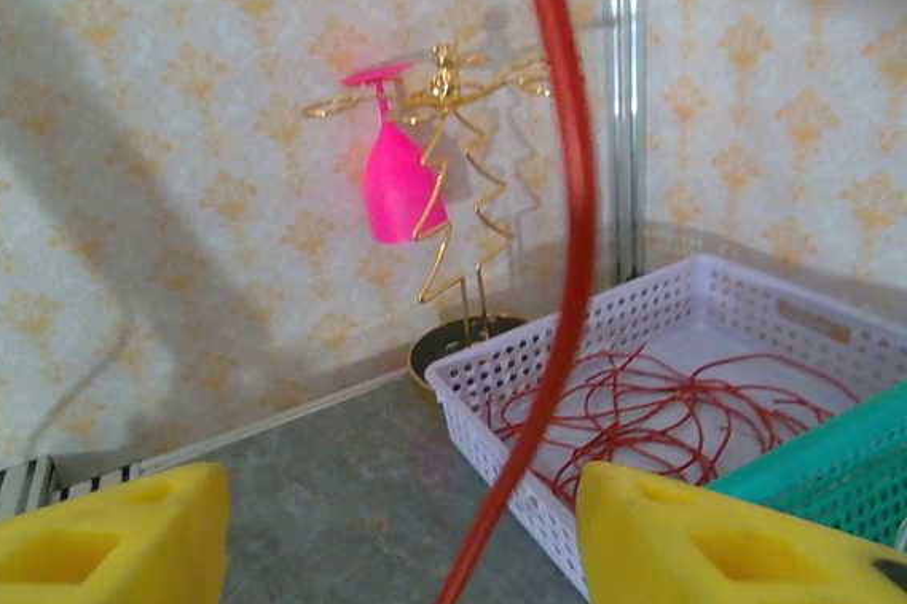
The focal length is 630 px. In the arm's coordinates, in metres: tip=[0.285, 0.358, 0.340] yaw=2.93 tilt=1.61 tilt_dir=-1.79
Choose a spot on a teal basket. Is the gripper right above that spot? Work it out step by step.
Teal basket: pixel (837, 477)
Going straight down, the gripper lands: below the image
Error right in the image ≈ 0.230 m
Error up in the image ≈ 0.215 m
Image right, in the arm's axes = (cos(yaw), sin(yaw)) = (cos(2.93), sin(2.93)) = (-0.978, 0.210)
Image up, in the arm's axes = (-sin(yaw), cos(yaw)) = (-0.210, -0.978)
Move = error right · image right + error up · image up = 0.230 · (-0.978, 0.210) + 0.215 · (-0.210, -0.978) = (-0.270, -0.162) m
Goal = tip + move = (0.285, 0.358) + (-0.270, -0.162) = (0.015, 0.196) m
Length of the move = √((-0.270)² + (-0.162)²) = 0.315 m
Lined up (within 0.02 m)? 0.315 ≥ 0.02, so no
